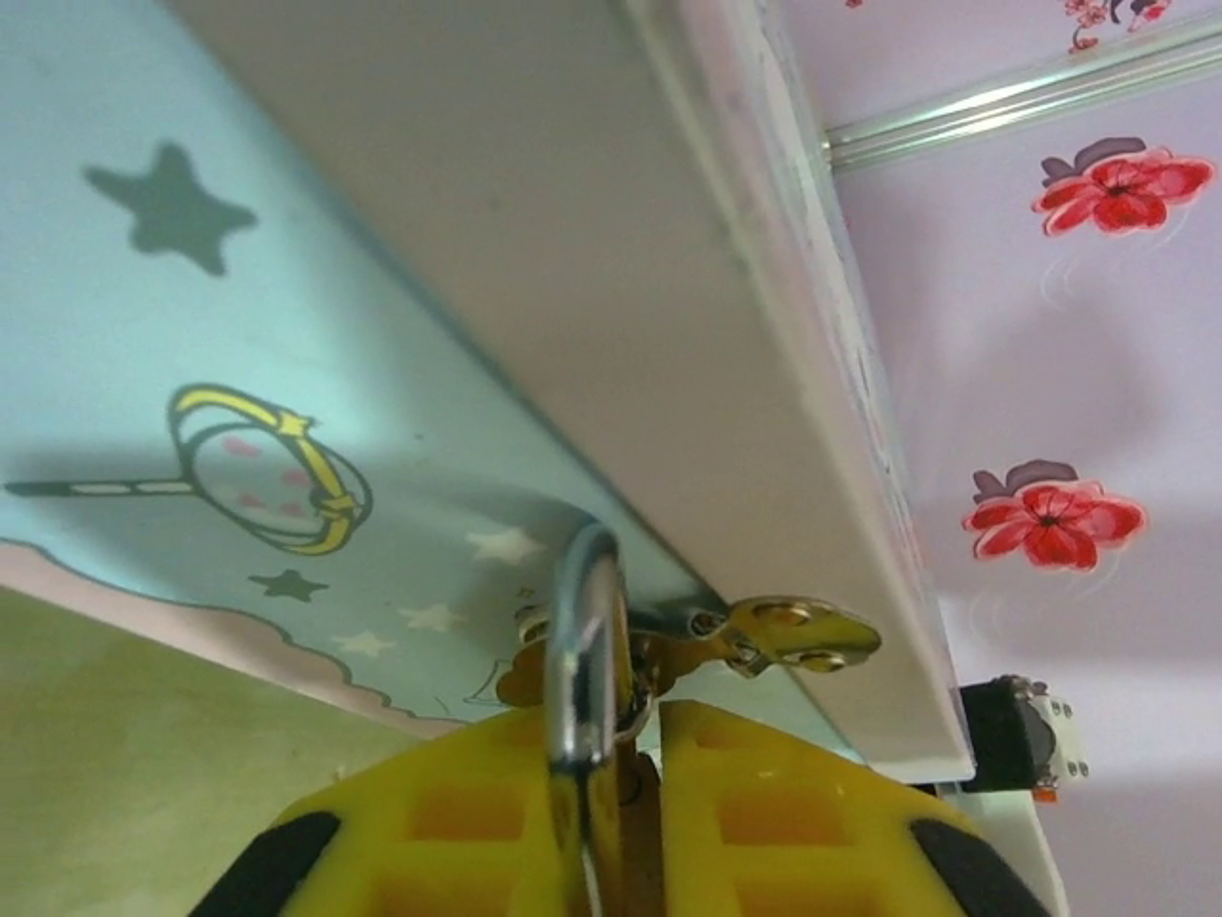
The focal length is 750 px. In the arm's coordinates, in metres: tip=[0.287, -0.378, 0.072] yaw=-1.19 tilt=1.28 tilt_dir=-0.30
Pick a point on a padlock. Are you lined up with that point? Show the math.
Padlock: at (583, 640)
Going straight down, the gripper lands at: (619, 692)
Gap right in the image ≈ -0.033 m
Gap up in the image ≈ 0.004 m
Image right, in the arm's axes = (cos(yaw), sin(yaw)) = (cos(-1.19), sin(-1.19)) = (0.372, -0.928)
Image up, in the arm's axes = (-sin(yaw), cos(yaw)) = (0.928, 0.372)
Move = gap right · image right + gap up · image up = -0.033 · (0.372, -0.928) + 0.004 · (0.928, 0.372) = (-0.009, 0.032) m
Goal = tip + move = (0.287, -0.378) + (-0.009, 0.032) = (0.278, -0.346) m
Distance to move = √((-0.009)² + 0.032²) = 0.033 m
Lined up (within 0.02 m)? 0.033 ≥ 0.02, so no
